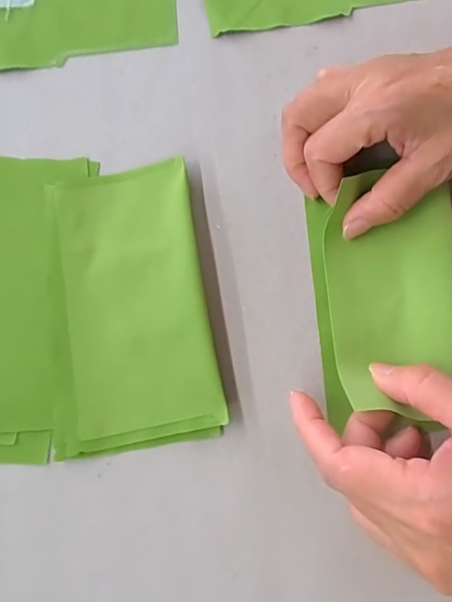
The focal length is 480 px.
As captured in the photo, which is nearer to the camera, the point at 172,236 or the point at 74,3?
the point at 172,236

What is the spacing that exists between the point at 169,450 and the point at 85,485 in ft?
0.15

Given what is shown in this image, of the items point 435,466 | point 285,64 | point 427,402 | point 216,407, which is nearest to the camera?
point 435,466

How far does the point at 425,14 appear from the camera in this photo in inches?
11.06

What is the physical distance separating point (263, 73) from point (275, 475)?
237 millimetres

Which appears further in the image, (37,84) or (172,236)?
(37,84)

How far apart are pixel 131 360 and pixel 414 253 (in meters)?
0.17

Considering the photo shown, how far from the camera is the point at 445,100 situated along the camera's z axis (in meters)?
0.21

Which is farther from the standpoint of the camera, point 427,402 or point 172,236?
point 172,236

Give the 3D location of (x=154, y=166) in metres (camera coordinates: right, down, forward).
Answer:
(-0.042, -0.081, 0.285)

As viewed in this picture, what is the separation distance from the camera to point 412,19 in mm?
282

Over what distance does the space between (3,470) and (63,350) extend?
0.07 m

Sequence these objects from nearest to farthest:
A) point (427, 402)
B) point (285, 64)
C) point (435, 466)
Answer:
point (435, 466) → point (427, 402) → point (285, 64)

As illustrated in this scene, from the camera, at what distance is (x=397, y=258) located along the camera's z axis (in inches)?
10.11

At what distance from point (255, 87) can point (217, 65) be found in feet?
0.10

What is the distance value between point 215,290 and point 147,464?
98 millimetres

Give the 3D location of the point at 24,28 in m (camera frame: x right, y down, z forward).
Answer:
(-0.131, -0.180, 0.313)

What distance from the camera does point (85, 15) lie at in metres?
0.31

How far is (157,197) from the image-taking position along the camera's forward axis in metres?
0.28

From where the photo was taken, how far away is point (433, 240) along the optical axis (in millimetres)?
252

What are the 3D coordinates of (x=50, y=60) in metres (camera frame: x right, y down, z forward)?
(-0.113, -0.157, 0.309)

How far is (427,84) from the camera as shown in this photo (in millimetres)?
213

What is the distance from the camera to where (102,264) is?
0.28 meters
